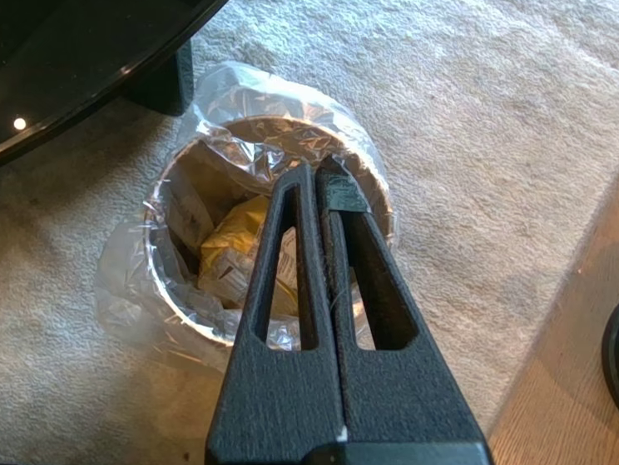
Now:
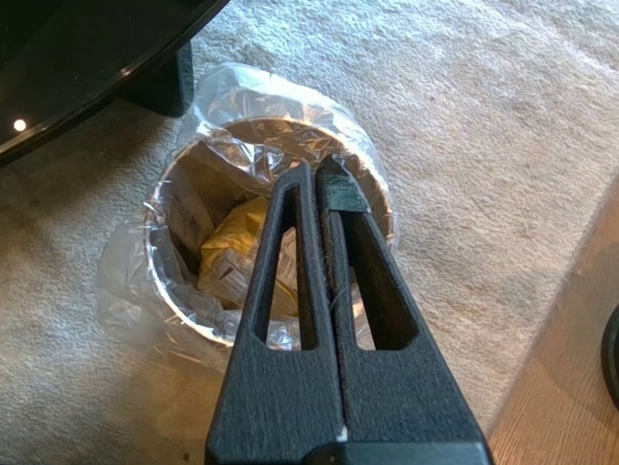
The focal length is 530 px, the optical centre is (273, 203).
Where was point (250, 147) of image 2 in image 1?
[250, 146]
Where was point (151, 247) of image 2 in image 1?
[150, 247]
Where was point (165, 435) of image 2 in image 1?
[165, 434]
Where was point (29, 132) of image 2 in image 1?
[29, 131]
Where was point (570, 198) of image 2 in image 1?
[570, 197]
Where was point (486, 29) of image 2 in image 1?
[486, 27]
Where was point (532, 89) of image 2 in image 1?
[533, 88]
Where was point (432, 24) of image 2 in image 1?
[432, 22]
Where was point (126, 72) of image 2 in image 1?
[125, 71]
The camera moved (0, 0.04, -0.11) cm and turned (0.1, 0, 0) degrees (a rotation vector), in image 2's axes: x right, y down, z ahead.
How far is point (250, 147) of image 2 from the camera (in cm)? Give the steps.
Match in image 1: (250, 146)
Lens distortion: small
With the camera's turn undone = (250, 146) rotated by (-0.1, 0, 0) degrees = (250, 147)
Disparity in x = 250 − 250 = 0 px, too small to triangulate
Depth ≈ 43.0 cm
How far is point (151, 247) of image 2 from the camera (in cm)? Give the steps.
Match in image 1: (150, 247)
Lens distortion: small
With the camera's turn undone = (150, 247) rotated by (-0.1, 0, 0) degrees = (150, 248)
Disparity in x = 150 − 151 = -1 px, too small to triangulate
Depth ≈ 41.2 cm
